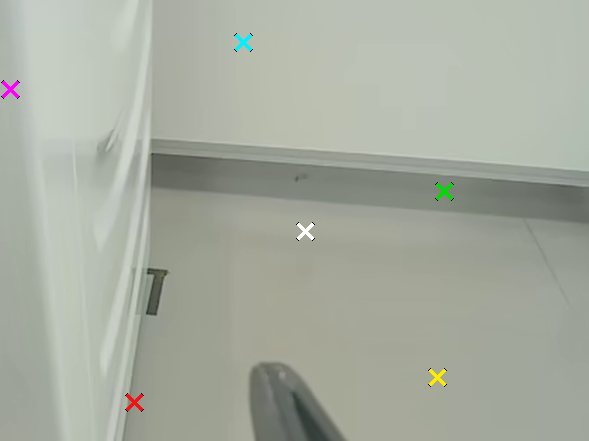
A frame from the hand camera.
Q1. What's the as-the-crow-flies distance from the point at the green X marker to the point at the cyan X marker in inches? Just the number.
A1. 13.0

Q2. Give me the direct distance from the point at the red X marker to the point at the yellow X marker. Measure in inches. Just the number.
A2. 10.7

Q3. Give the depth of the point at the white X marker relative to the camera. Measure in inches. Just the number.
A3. 33.4

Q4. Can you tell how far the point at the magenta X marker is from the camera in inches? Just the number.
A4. 7.8

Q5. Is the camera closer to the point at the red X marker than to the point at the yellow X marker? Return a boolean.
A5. true

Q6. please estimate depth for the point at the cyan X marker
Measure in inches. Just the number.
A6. 30.2

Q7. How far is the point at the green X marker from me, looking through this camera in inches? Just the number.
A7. 37.4

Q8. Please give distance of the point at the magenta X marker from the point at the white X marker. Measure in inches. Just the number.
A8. 25.9

